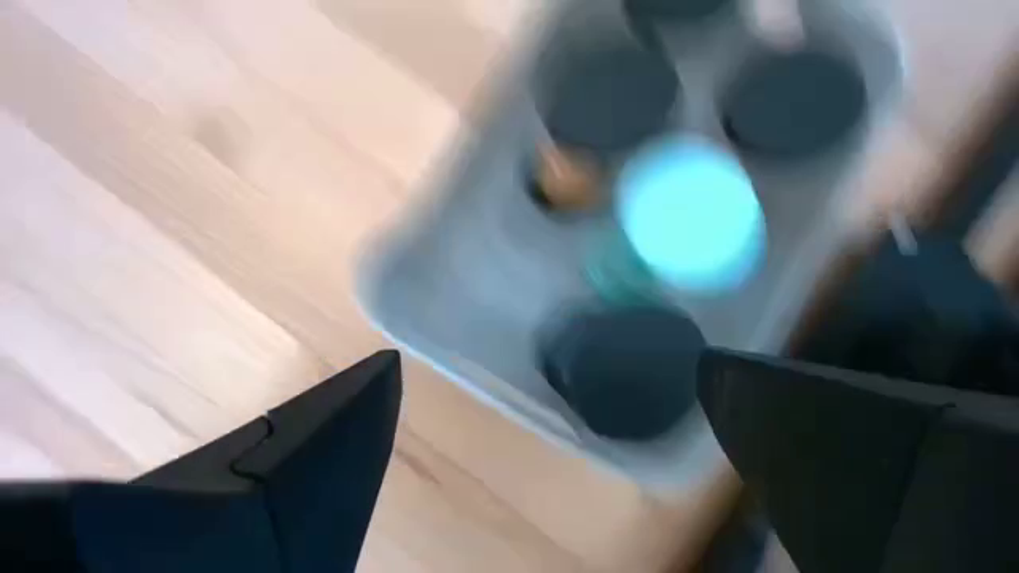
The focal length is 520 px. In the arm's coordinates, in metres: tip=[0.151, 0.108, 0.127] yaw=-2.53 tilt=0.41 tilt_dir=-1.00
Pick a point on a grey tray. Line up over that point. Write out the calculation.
Grey tray: pixel (472, 272)
Spot straight below the gripper: (523, 337)
Gap right in the picture ≈ -0.026 m
Gap up in the picture ≈ 0.031 m
Picture right, in the arm's axes = (cos(yaw), sin(yaw)) = (cos(-2.53), sin(-2.53)) = (-0.819, -0.574)
Picture up, in the arm's axes = (-sin(yaw), cos(yaw)) = (0.574, -0.819)
Move = gap right · picture right + gap up · picture up = -0.026 · (-0.819, -0.574) + 0.031 · (0.574, -0.819) = (0.039, -0.010) m
New position = tip + move = (0.151, 0.108) + (0.039, -0.010) = (0.190, 0.098) m
Length of the move = √(0.039² + (-0.010)²) = 0.040 m
Already lined up (within 0.02 m)? 0.040 ≥ 0.02, so no
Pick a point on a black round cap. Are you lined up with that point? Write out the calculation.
Black round cap: pixel (793, 105)
Spot straight below the gripper: (523, 337)
Gap right in the picture ≈ 0.083 m
Gap up in the picture ≈ 0.081 m
Picture right, in the arm's axes = (cos(yaw), sin(yaw)) = (cos(-2.53), sin(-2.53)) = (-0.819, -0.574)
Picture up, in the arm's axes = (-sin(yaw), cos(yaw)) = (0.574, -0.819)
Move = gap right · picture right + gap up · picture up = 0.083 · (-0.819, -0.574) + 0.081 · (0.574, -0.819) = (-0.021, -0.114) m
New position = tip + move = (0.151, 0.108) + (-0.021, -0.114) = (0.130, -0.006) m
Length of the move = √((-0.021)² + (-0.114)²) = 0.116 m
Lined up (within 0.02 m)? 0.116 ≥ 0.02, so no
